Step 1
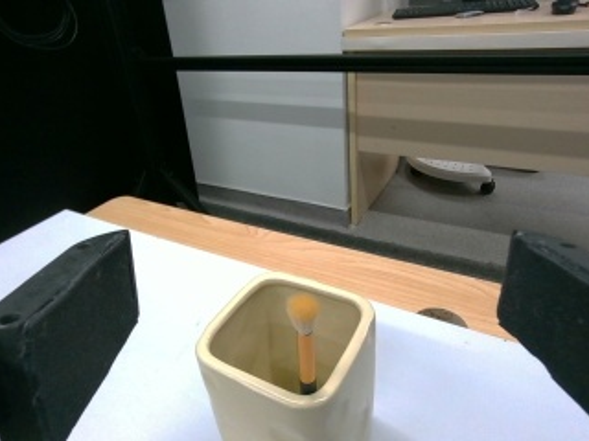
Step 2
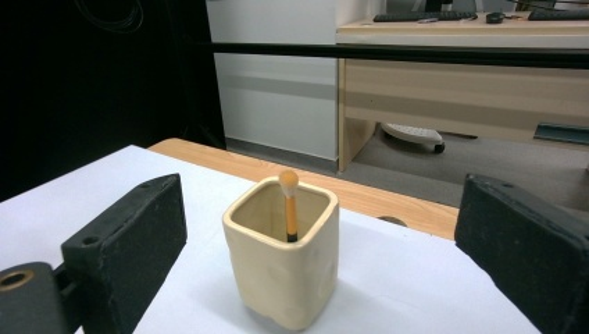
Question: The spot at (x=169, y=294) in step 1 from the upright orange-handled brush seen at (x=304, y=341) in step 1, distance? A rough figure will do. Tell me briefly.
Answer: 291 millimetres

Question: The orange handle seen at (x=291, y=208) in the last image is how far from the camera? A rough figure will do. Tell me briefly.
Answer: Close to 197 millimetres.

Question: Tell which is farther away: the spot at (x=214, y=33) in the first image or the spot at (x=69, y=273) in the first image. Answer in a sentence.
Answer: The spot at (x=214, y=33) in the first image is the farther one.

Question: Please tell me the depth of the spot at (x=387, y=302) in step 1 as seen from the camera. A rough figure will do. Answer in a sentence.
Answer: It's about 406 millimetres away.

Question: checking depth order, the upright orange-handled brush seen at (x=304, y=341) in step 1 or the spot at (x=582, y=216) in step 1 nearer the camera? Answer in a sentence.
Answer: The nearer one is the upright orange-handled brush seen at (x=304, y=341) in step 1.

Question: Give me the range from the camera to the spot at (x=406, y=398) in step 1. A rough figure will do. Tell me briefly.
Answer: Approximately 291 millimetres.

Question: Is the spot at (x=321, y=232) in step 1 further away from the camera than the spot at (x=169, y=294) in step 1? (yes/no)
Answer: yes

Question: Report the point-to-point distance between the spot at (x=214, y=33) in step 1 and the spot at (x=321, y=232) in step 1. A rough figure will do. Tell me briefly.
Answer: Straight line: 851 millimetres.

